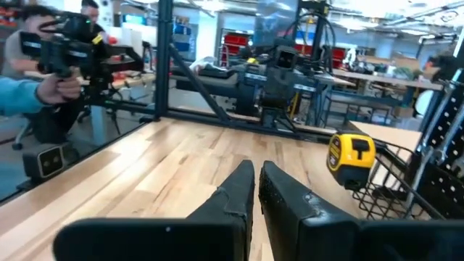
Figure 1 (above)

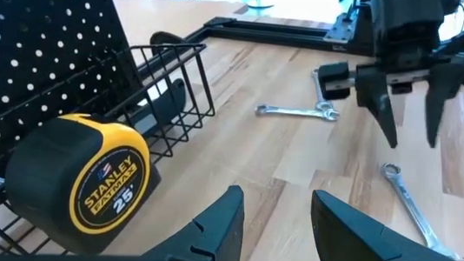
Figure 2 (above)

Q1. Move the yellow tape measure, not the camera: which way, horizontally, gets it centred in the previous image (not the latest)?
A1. left

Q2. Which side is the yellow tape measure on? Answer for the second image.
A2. left

